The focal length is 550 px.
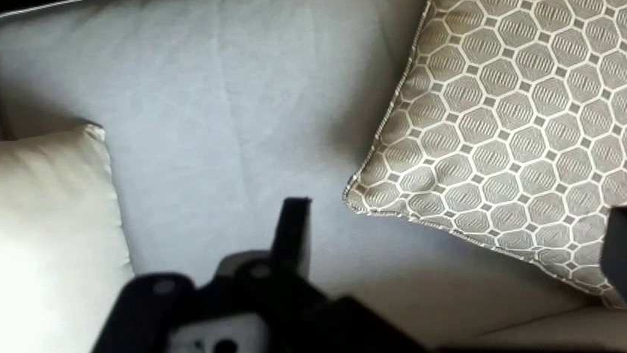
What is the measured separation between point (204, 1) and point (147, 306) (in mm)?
727

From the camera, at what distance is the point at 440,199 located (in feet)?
2.302

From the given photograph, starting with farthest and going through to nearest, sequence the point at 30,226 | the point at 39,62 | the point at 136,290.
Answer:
the point at 39,62, the point at 30,226, the point at 136,290

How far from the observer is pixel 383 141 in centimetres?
71.1

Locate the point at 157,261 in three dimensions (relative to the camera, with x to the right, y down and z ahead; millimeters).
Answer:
(-215, 119, 778)

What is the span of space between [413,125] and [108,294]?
1.415 feet

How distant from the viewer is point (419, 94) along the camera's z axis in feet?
2.253

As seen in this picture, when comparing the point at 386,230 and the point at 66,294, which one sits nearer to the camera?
the point at 66,294

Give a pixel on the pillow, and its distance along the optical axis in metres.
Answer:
(550, 81), 0.657 metres

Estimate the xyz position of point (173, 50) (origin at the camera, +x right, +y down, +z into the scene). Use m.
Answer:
(-0.192, -0.174, 0.769)

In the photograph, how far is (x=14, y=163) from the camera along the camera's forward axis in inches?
25.25

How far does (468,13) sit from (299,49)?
23.7cm

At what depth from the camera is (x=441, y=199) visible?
702 mm

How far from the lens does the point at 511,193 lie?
68.6cm

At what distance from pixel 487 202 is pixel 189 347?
25.10 inches

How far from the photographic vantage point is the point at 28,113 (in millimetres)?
763

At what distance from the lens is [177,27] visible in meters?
0.769

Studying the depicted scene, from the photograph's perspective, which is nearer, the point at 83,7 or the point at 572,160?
the point at 572,160
